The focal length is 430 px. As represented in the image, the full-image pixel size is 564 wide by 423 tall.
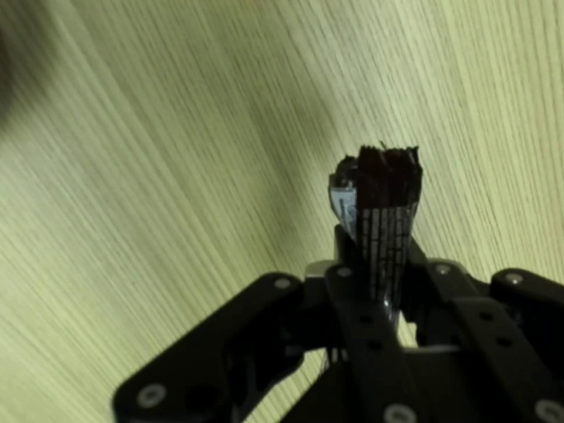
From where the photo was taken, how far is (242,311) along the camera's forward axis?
10.9 cm

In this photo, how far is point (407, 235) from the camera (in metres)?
0.140

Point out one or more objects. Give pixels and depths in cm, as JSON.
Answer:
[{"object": "dark wrapped bar", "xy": [388, 185], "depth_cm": 13.4}]

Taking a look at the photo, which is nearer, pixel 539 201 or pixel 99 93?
pixel 99 93

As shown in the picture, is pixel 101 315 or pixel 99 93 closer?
pixel 99 93

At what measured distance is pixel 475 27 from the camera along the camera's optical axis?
0.692ft

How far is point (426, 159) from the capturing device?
238 millimetres

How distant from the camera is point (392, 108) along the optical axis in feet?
0.739

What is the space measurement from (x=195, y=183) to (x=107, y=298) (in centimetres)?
9.3

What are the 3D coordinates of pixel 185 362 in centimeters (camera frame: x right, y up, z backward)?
(-2.0, -3.2, -9.0)

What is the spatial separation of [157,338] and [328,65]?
7.72 inches

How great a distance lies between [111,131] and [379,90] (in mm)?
140

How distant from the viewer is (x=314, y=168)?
0.776ft

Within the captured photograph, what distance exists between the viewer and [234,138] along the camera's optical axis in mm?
227

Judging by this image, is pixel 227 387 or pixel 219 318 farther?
pixel 219 318

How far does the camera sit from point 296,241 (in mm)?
255

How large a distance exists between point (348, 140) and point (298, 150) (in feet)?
0.090

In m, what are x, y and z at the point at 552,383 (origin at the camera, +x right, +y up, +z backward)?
(0.048, -0.030, -0.075)
